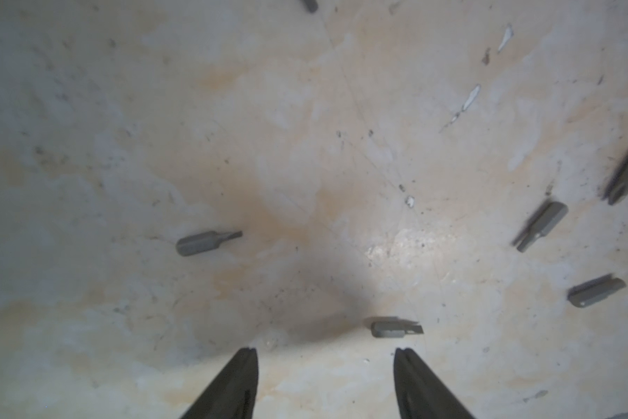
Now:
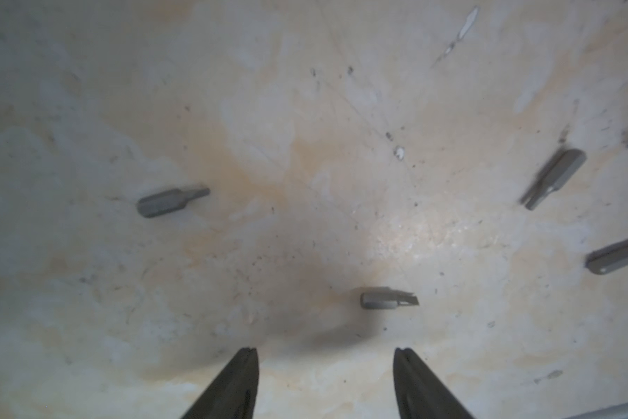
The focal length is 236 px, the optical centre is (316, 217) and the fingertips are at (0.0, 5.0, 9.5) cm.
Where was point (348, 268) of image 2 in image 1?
[361, 300]
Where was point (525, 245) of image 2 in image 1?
[516, 281]
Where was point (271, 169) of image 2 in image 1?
[297, 214]
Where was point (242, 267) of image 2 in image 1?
[265, 299]
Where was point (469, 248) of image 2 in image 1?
[468, 283]
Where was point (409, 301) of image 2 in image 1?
[414, 330]
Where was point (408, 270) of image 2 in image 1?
[414, 301]
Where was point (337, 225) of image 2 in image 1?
[353, 263]
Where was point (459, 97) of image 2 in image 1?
[462, 156]
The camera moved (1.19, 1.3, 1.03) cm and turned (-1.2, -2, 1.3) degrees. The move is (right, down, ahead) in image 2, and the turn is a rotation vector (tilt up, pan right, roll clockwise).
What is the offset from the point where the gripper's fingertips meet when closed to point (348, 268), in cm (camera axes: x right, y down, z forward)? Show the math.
Match in image 1: (361, 300)
Lens distortion: small, but non-square pixels can throw off triangulation
Depth ~ 9.7 cm
Right of the camera = (x - centre x) * depth / focal length = (348 - 316) * 9.7 / 236 = 1.3 cm
Down from the camera = (y - centre y) * depth / focal length = (268 - 217) * 9.7 / 236 = 2.1 cm
Offset = (right, down, depth) - fingertips = (1.3, 2.1, 9.7) - (0.0, 5.0, 9.5) = (1.3, -2.9, 0.2) cm
Would the fingertips close on that exact spot? no
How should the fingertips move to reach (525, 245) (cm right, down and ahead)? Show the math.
Match in image 1: (516, 281)
Lens distortion: small, but non-square pixels can throw off triangulation
Depth ~ 10.0 cm
Right of the camera = (x - centre x) * depth / focal length = (525 - 316) * 10.0 / 236 = 8.9 cm
Down from the camera = (y - centre y) * depth / focal length = (245 - 217) * 10.0 / 236 = 1.2 cm
Offset = (right, down, depth) - fingertips = (8.9, 1.2, 10.0) - (0.0, 5.0, 9.5) = (8.9, -3.8, 0.5) cm
Would the fingertips close on that exact spot? no
